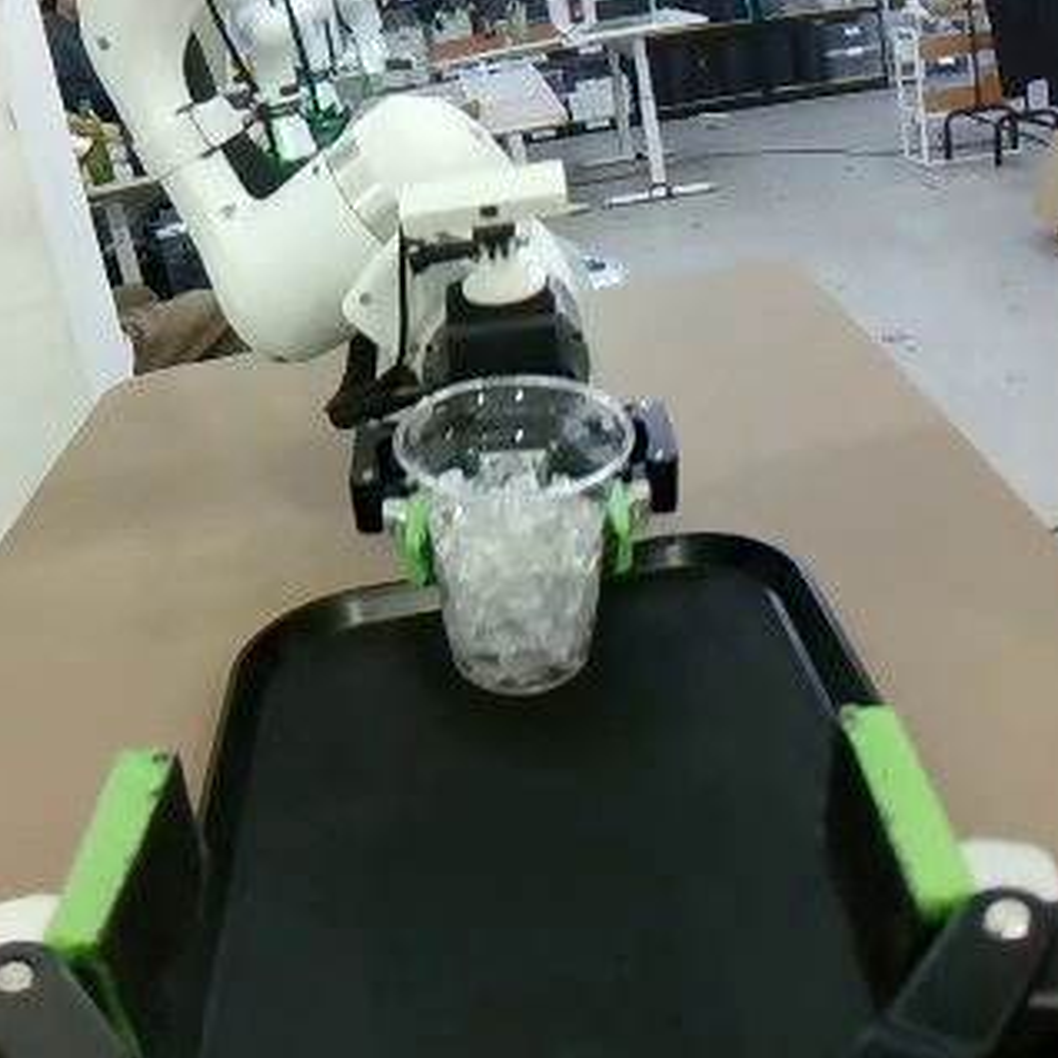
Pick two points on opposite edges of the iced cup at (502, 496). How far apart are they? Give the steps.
True size ~ 12.3 cm
Endpoints: (465, 675), (527, 379)
Size in pixels = sqrt((527 - 465)**2 + (675 - 379)**2) = 302 px
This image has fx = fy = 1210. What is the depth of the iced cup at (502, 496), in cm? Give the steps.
Depth = focal length * true size / size in pixels = 1210 * 12.3 / 302 = 49.3 cm
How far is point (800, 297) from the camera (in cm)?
84.4
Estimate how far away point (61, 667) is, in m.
0.604
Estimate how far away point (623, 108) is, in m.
5.670
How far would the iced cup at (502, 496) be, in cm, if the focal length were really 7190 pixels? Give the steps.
Depth = focal length * true size / size in pixels = 7190 * 12.3 / 302 = 292.8 cm
